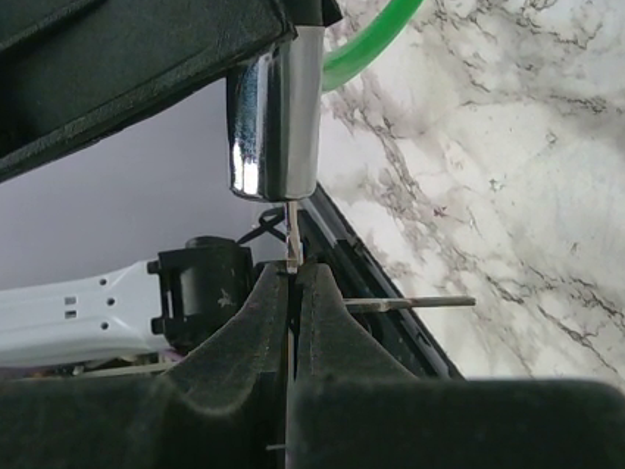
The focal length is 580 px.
Taking depth into account, what's the distance between the point at (511,102) and the point at (619,256) (metres)? Return JSON.
Answer: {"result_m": 0.092}
How far is the point at (519,113) to the chrome lock barrel near (277,121) (metres)? Return JSON.
Answer: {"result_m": 0.180}
Is the chrome lock barrel near (277,121) out past 0.06 m from the camera? Return JSON.
Answer: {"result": true}
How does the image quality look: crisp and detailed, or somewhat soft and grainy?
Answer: Somewhat soft and grainy
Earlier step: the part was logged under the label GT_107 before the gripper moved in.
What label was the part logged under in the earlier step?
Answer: The part was logged under the label GT_107.
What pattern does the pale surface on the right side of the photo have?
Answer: It has a marble-like pattern of dark grey veins on white.
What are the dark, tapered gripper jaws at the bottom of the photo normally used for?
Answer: Grasping and holding objects
